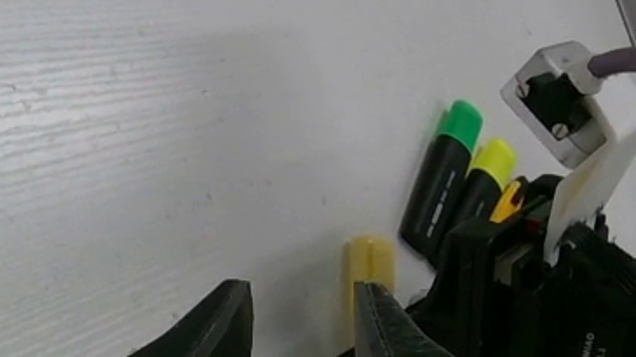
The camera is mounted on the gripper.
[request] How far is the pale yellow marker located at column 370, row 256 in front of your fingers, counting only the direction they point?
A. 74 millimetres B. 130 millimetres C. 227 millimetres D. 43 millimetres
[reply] B
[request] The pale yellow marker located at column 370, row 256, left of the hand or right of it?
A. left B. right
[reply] B
